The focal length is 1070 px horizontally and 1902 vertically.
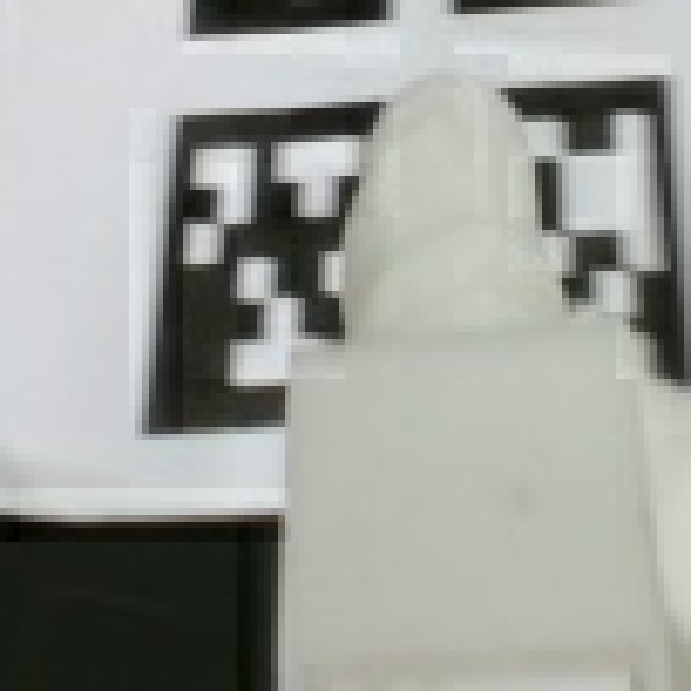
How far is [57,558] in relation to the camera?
206mm

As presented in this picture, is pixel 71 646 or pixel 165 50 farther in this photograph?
pixel 165 50

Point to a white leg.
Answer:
(484, 585)

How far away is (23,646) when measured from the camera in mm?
200

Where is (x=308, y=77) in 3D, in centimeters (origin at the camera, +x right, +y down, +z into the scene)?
(-0.8, -3.4, 24.0)

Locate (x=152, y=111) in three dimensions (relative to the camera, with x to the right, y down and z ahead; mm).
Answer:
(-43, -29, 242)

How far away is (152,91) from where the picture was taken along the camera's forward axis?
244 millimetres

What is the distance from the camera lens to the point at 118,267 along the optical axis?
22.8 cm

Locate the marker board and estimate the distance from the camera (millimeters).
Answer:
[118, 179], 236 millimeters

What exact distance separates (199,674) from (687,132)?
118 millimetres

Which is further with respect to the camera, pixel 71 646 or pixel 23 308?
pixel 23 308

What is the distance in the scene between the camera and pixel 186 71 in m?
0.245

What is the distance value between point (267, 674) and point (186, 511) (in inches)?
1.02

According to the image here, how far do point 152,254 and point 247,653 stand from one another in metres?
0.059

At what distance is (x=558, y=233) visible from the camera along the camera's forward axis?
216mm

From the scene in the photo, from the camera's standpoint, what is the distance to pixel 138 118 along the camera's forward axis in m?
0.242

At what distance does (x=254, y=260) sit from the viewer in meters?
0.224

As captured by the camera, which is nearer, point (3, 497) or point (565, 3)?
point (3, 497)

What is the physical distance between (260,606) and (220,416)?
0.084 ft
